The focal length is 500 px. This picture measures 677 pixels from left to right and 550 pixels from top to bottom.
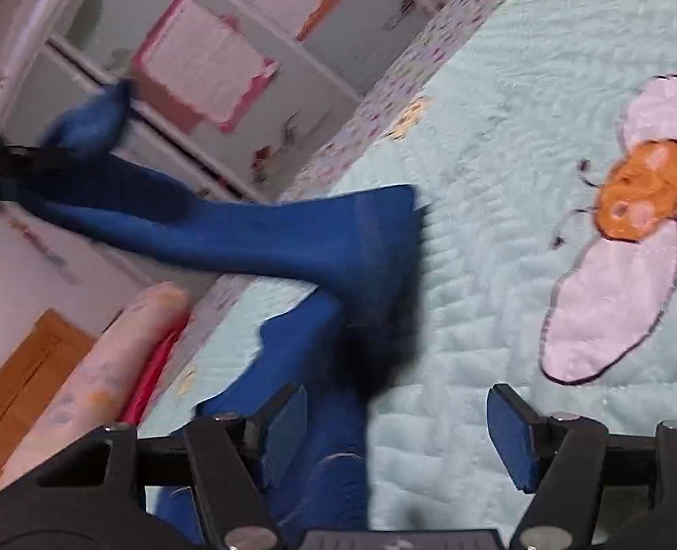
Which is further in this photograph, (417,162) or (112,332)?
(112,332)

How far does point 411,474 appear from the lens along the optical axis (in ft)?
0.561

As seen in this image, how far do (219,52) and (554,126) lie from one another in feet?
7.434

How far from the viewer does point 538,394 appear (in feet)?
0.462

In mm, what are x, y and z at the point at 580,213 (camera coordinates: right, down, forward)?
(94, -24, 179)

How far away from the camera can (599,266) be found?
150mm

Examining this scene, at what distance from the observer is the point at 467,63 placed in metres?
0.561

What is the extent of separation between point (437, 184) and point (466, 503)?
267mm

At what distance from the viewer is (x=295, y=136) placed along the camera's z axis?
7.672 ft

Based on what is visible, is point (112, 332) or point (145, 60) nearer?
point (112, 332)

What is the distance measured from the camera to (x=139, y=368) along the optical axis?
57.59 inches

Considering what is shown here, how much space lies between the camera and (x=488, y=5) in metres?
0.764

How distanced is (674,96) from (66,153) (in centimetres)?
32.3

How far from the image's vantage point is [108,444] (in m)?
0.078

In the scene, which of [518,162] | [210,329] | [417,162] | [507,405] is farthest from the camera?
[210,329]

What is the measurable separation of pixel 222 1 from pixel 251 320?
1990 millimetres

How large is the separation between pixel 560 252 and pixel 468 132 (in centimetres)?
22.9

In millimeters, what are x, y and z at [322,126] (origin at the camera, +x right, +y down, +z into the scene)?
(-85, -701, 2317)

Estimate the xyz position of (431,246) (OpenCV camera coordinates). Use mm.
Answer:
(55, -17, 294)

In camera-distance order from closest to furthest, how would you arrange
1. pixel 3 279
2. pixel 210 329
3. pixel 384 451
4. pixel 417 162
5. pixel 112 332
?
1. pixel 384 451
2. pixel 417 162
3. pixel 210 329
4. pixel 112 332
5. pixel 3 279

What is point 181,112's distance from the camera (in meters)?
2.298

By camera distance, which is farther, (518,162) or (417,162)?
(417,162)

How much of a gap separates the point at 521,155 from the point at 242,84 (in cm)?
221.9
